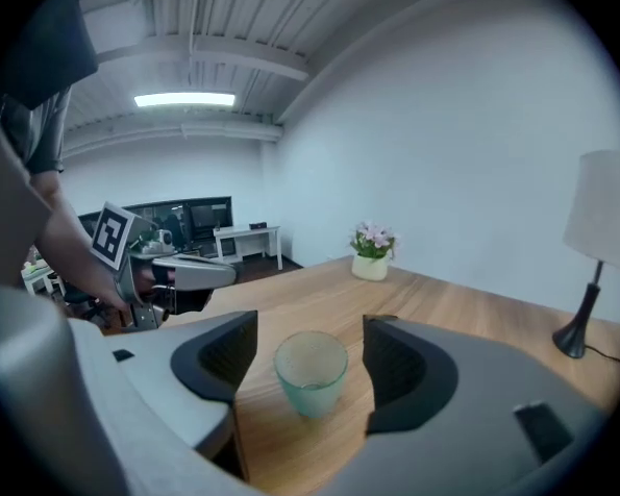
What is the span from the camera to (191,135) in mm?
2084

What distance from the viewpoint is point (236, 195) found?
2.821 m

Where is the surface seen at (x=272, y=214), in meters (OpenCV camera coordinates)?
(-0.724, -0.650, 2.928)

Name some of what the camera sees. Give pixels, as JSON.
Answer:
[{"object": "cup", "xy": [311, 370]}]

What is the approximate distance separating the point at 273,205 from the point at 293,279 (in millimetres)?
2585

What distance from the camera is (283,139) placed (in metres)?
2.265

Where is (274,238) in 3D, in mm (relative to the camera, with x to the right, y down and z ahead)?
(-694, -191, 3021)

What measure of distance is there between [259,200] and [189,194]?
1392 millimetres

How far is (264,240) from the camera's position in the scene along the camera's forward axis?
332.3 cm

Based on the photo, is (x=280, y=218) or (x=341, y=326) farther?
(x=280, y=218)

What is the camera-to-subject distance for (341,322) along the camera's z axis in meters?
0.321

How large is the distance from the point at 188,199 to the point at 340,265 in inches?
123.01

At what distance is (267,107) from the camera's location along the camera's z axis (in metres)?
2.185

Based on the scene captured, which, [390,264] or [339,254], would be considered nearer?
[390,264]

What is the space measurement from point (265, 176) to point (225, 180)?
0.796 metres

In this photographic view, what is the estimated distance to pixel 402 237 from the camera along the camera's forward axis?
3.435ft

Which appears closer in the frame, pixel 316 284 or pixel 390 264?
pixel 316 284

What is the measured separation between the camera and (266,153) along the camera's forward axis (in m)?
2.597
